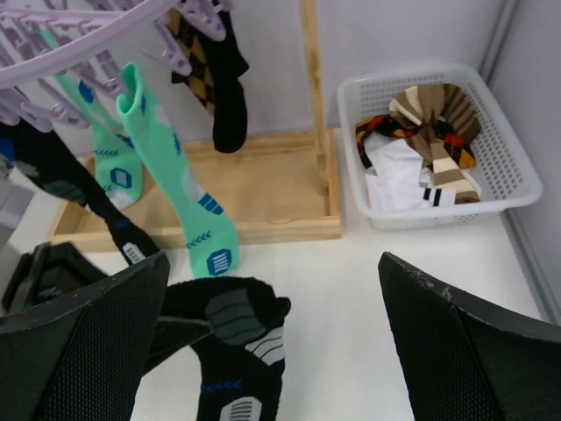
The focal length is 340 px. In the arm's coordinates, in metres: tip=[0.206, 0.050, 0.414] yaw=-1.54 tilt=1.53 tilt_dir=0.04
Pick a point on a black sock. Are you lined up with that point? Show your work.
Black sock: at (242, 355)
Where the gripper would land, going straight down: (326, 407)
Error right in the picture ≈ -0.059 m
Error up in the picture ≈ 0.008 m
Picture right, in the arm's axes = (cos(yaw), sin(yaw)) = (cos(-1.54), sin(-1.54)) = (0.031, -1.000)
Picture up, in the arm's axes = (-sin(yaw), cos(yaw)) = (1.000, 0.031)
Move = error right × picture right + error up × picture up = -0.059 × (0.031, -1.000) + 0.008 × (1.000, 0.031) = (0.006, 0.059) m
Target = tip + move = (0.206, 0.050) + (0.006, 0.059) = (0.212, 0.109) m
Length of the move = √(0.006² + 0.059²) = 0.059 m
Lined up (within 0.02 m)? 0.059 ≥ 0.02, so no
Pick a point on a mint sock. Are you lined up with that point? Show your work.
Mint sock: at (209, 230)
Where the gripper would land, going straight down: (326, 407)
Error right in the picture ≈ -0.154 m
Error up in the picture ≈ 0.226 m
Picture right, in the arm's axes = (cos(yaw), sin(yaw)) = (cos(-1.54), sin(-1.54)) = (0.031, -1.000)
Picture up, in the arm's axes = (-sin(yaw), cos(yaw)) = (1.000, 0.031)
Move = error right × picture right + error up × picture up = -0.154 × (0.031, -1.000) + 0.226 × (1.000, 0.031) = (0.221, 0.161) m
Target = tip + move = (0.206, 0.050) + (0.221, 0.161) = (0.427, 0.211) m
Length of the move = √(0.221² + 0.161²) = 0.273 m
Lined up (within 0.02 m)? 0.273 ≥ 0.02, so no
